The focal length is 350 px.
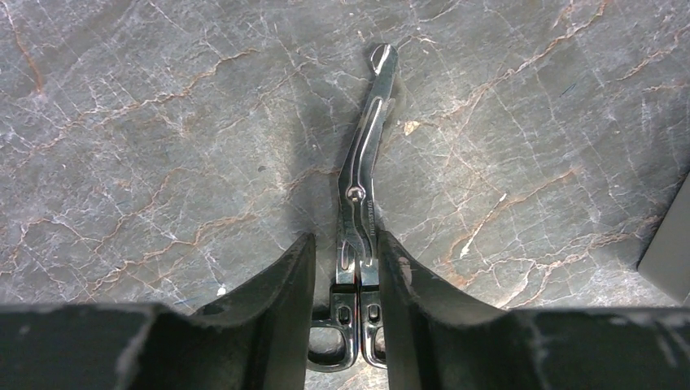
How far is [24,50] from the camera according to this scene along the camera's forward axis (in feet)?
0.415

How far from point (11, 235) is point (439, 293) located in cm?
18.1

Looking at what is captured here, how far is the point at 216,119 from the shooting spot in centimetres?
13.5

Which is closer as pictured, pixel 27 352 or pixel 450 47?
pixel 27 352

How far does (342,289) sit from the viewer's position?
0.157m

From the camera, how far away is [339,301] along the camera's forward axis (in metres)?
0.158

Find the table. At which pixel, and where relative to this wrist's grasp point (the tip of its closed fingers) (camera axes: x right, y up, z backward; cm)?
(163,122), offset (-7.0, 4.7, 1.4)

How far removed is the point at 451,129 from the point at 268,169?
7.4cm

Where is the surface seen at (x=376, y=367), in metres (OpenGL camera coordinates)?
(0.013, -0.084, -0.172)

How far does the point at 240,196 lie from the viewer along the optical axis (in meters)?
0.145

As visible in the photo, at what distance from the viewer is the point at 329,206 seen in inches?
5.78

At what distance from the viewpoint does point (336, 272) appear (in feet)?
0.515

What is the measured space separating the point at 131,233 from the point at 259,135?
73mm

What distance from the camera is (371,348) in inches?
6.52

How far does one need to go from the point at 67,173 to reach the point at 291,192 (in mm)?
91

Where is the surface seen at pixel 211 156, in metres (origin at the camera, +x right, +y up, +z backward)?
(-0.055, 0.016, -0.140)

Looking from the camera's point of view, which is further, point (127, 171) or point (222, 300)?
point (127, 171)

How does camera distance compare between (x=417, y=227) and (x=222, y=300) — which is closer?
(x=222, y=300)
